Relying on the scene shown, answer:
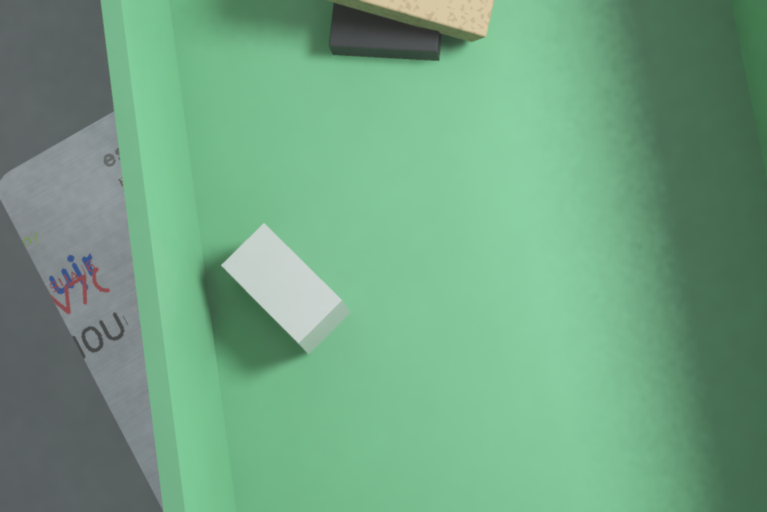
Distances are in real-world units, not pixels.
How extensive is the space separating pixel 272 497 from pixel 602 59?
36.3 cm

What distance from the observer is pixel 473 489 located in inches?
48.60

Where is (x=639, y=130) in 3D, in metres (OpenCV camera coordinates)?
(0.169, -0.083, 1.273)

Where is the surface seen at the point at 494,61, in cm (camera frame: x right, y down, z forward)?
(7.4, -13.1, 129.4)

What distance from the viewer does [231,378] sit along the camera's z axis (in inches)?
49.90

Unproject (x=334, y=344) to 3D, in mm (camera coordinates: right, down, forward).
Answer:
(-32, 58, 1265)

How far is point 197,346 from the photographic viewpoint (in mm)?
1211

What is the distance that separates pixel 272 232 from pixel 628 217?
0.764 feet

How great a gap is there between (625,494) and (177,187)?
347 mm

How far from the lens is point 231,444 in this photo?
125.8 cm

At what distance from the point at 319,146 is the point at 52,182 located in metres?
0.184

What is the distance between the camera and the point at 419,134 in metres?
1.289

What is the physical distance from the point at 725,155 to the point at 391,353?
0.833 feet

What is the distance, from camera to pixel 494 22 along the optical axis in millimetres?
1300

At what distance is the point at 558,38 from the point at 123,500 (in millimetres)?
421

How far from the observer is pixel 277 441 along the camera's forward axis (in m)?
1.255

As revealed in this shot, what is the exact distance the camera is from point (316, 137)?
1296mm

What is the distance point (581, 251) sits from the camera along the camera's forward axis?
1.260m
